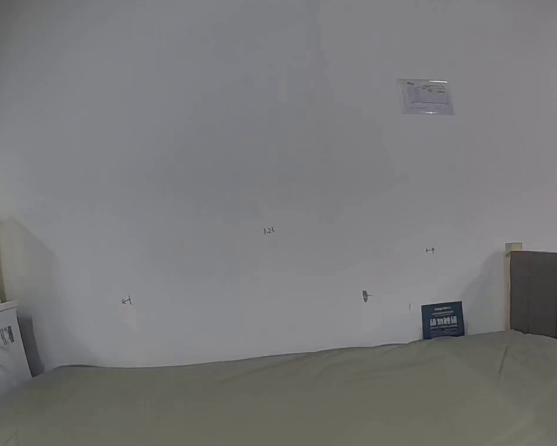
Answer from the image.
1. please estimate depth for the spot at (370,46)
4.2 feet.
2. The spot at (496,386) — depth?
Close to 1.9 feet.
3. Tell me how far it is between the spot at (281,112) and the spot at (496,386).
I'd say 3.9 feet.
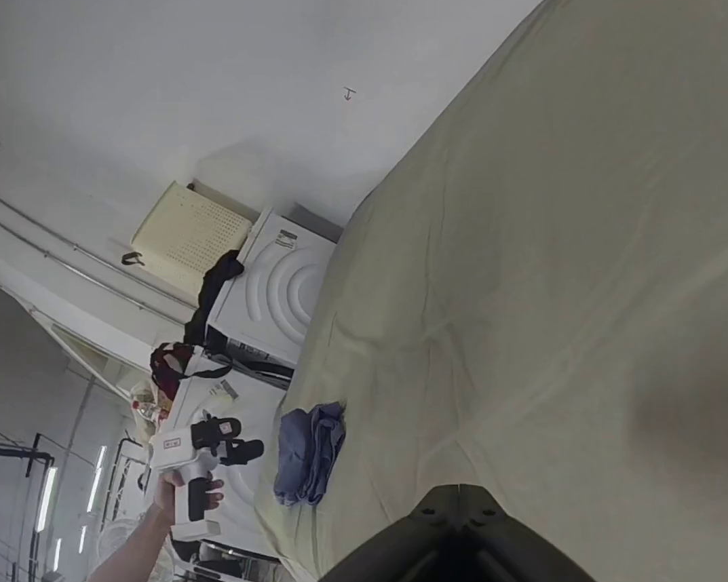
4. please estimate depth for the spot at (232,218)
5.6 feet.
5. The spot at (296,26) — depth?
Close to 3.3 feet.
6. Tell me how far it is between the spot at (232,218) and the spot at (458,568).
I'd say 5.9 feet.
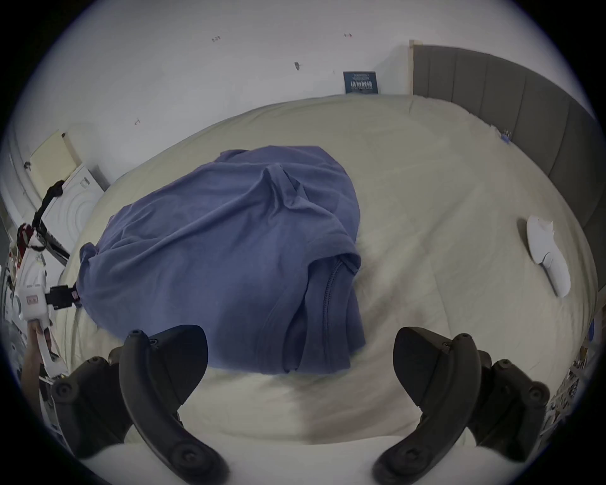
7. please estimate depth for the spot at (401,105)
1.3 feet.
8. The spot at (434,368) — depth?
Close to 0.2 feet.
9. Tell me how far it is between the spot at (200,199) and the spot at (284,95).
I'd say 2.6 feet.
